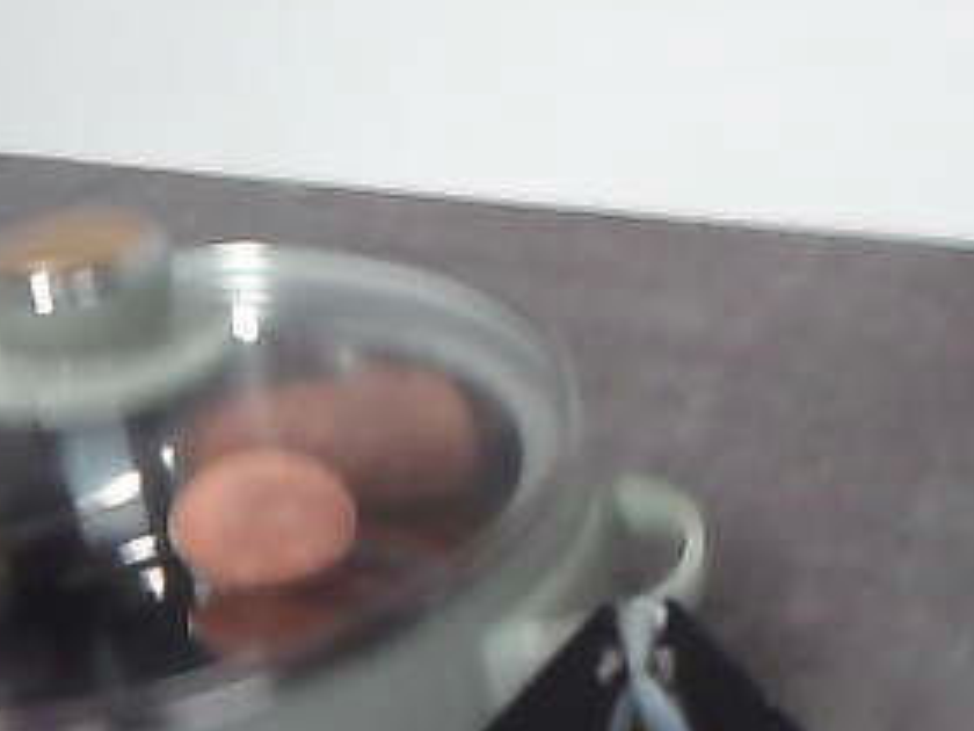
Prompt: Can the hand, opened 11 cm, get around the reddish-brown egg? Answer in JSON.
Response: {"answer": true}

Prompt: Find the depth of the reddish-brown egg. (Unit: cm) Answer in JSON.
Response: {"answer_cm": 49.9}

